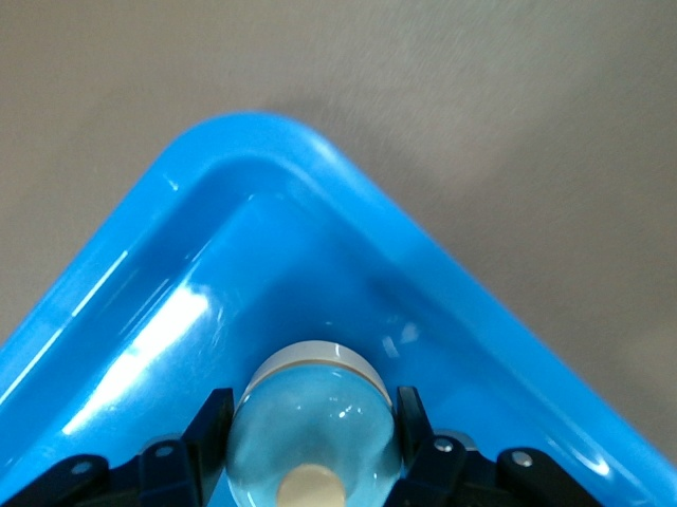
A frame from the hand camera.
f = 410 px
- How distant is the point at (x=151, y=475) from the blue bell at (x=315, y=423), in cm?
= 4.5
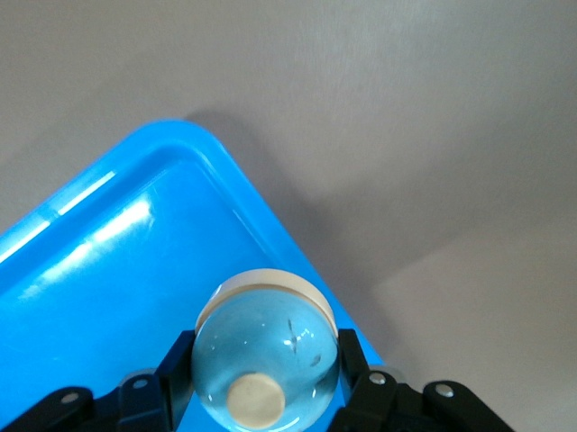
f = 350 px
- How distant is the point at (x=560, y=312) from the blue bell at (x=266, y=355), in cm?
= 24.3
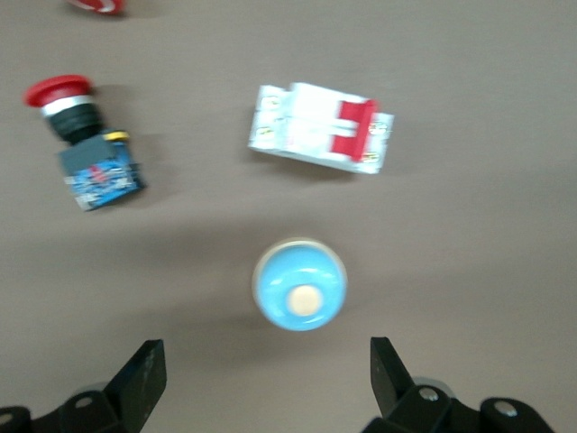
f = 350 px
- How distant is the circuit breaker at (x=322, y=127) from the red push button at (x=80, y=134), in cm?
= 14.6
